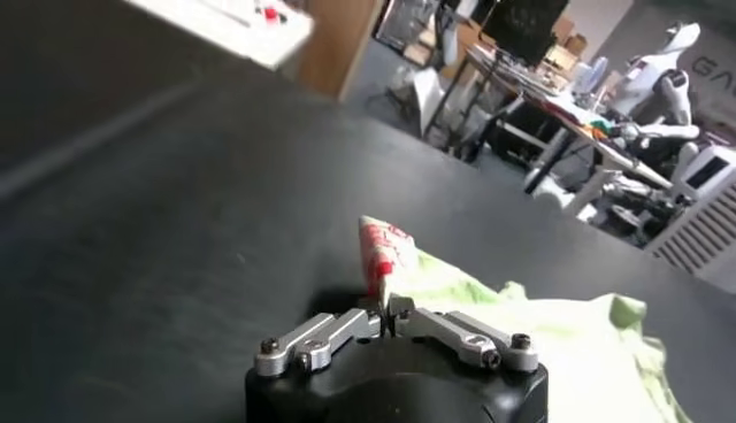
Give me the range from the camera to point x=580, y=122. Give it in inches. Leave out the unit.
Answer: 68
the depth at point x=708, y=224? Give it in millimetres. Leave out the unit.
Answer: 1321
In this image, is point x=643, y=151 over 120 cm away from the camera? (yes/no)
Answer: yes
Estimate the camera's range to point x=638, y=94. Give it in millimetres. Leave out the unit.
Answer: 2509
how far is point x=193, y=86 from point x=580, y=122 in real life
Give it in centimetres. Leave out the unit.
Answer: 178
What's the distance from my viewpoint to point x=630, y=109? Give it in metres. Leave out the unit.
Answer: 2.60
